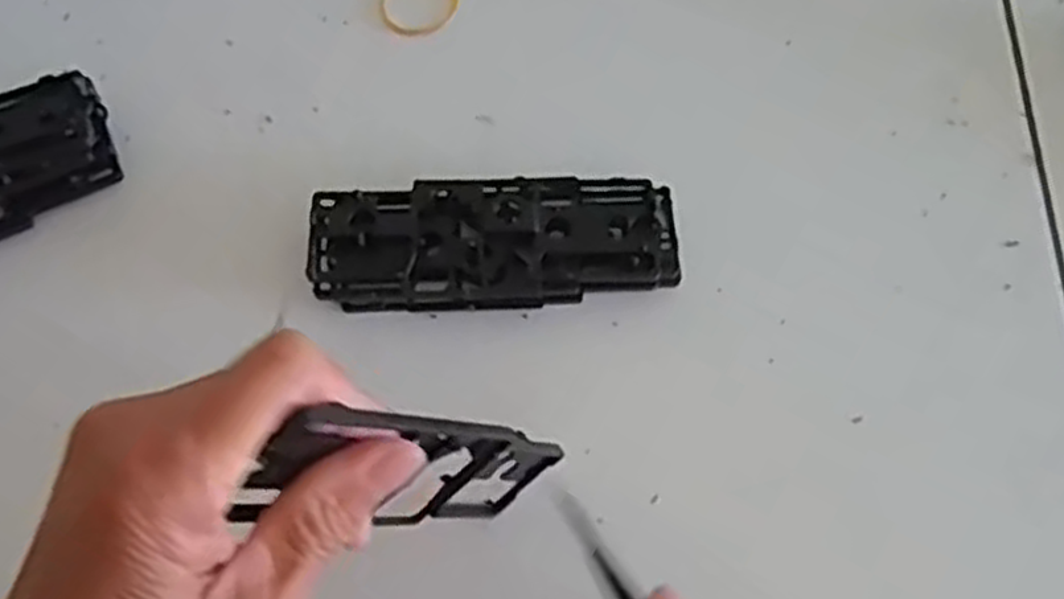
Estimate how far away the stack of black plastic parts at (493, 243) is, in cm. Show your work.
Edges: (306, 250), (678, 238)
True size ≈ 13.2 cm
Size in the image = sqrt((678 - 306)^2 + (250 - 238)^2) = 372 px
Focal length ≈ 960 px
Depth = focal length * true size / size in the image = 960 * 13.2 / 372 = 34.1 cm
